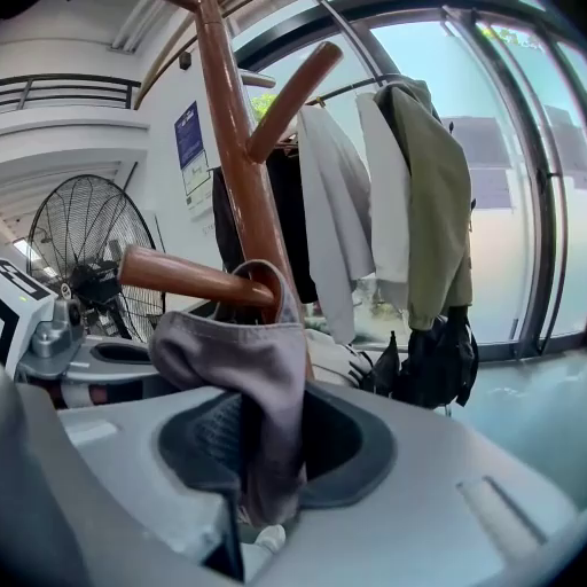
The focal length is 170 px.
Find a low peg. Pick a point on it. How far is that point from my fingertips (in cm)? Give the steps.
Where the fingertips would meet: at (271, 374), depth ≈ 10.7 cm
Low peg: at (189, 275), depth ≈ 8.6 cm
Forward = object depth - fingertip depth = 8.6 - 10.7 = -2.1 cm
Right of the fingertips ≈ -4.2 cm
Down from the fingertips ≈ -6.2 cm
Distance = √(forward² + right² + down²) = √((-2.1)² + (-4.2)² + (-6.2)²) = 7.8 cm
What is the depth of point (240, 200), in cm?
10.8
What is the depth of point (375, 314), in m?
1.37
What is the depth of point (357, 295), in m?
1.40
